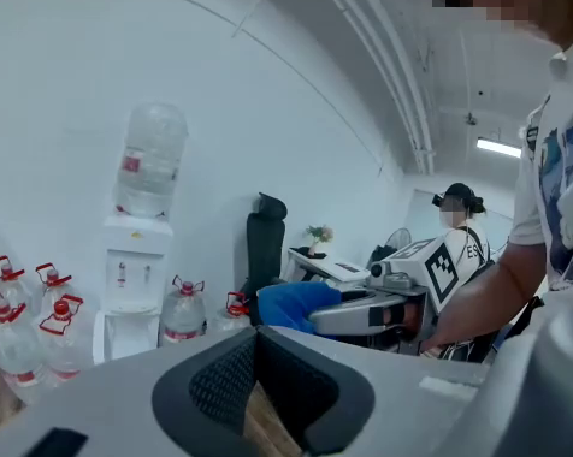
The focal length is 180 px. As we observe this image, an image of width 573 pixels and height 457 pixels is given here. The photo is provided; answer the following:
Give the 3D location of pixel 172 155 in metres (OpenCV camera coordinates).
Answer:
(-0.482, -0.323, 0.664)

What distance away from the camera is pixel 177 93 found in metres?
0.758

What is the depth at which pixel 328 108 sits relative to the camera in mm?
1548

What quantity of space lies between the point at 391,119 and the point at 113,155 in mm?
3174

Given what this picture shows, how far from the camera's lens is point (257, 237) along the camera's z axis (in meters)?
1.181

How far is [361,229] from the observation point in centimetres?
259.7

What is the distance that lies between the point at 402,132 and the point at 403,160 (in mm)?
847

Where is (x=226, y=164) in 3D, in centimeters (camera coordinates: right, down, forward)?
(-37.2, -41.7, 108.7)

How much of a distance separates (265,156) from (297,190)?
0.433 meters

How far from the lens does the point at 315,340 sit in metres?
0.087

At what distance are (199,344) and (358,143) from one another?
2397mm

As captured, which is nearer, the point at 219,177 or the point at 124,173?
the point at 124,173

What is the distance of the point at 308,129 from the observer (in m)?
1.470

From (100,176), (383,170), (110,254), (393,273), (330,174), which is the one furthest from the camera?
(383,170)

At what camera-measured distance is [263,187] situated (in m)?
1.321

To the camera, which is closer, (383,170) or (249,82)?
(249,82)

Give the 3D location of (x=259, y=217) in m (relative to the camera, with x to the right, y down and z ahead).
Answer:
(-0.179, -0.077, 1.200)

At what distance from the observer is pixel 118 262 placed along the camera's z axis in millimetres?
566

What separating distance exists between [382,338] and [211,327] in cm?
98.1

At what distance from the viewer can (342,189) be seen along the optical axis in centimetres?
202.3

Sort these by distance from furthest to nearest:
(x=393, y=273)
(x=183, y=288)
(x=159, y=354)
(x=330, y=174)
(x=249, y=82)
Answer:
(x=330, y=174)
(x=249, y=82)
(x=183, y=288)
(x=393, y=273)
(x=159, y=354)

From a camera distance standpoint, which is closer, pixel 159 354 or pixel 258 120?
pixel 159 354

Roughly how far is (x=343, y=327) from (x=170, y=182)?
84.4 centimetres
